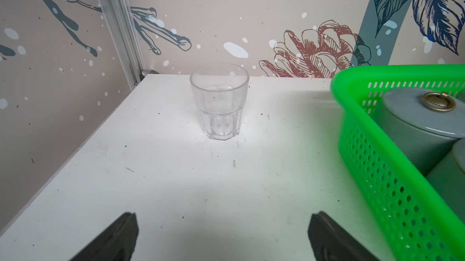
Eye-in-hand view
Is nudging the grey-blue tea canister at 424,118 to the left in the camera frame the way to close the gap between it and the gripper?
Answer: yes
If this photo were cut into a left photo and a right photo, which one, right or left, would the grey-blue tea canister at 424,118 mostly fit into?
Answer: right
